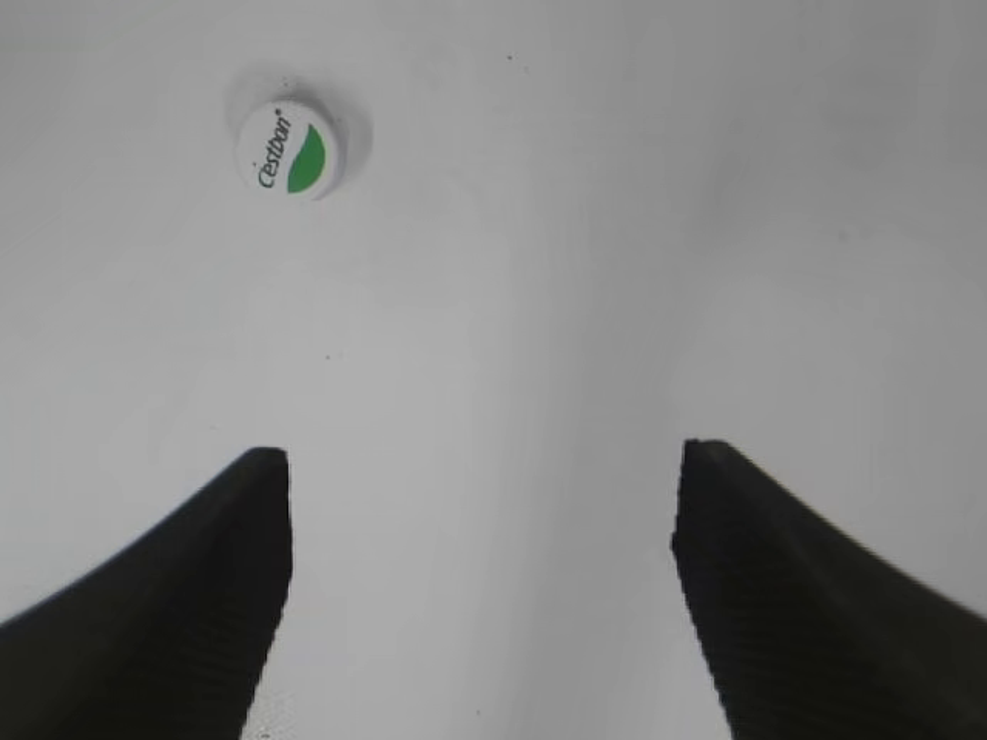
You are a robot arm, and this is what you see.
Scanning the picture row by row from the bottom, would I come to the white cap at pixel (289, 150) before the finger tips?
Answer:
No.
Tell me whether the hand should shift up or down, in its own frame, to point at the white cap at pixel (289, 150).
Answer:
Up.
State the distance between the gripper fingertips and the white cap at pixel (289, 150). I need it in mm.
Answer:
145mm.
